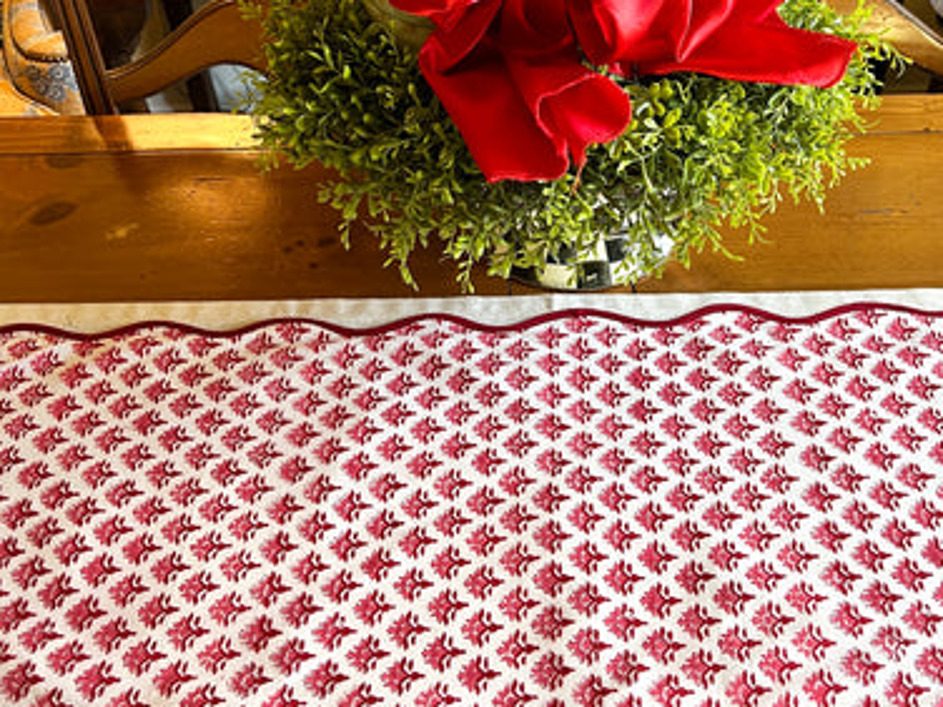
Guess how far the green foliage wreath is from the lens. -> roughly 1.21 m
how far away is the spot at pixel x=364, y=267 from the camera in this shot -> roughly 1.35 m
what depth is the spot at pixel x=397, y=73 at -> roughly 1.20 m
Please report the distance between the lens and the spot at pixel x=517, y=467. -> roughly 1.20 m
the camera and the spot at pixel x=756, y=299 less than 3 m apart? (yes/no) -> yes
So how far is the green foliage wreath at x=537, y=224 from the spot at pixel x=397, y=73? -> roughly 0.14 m
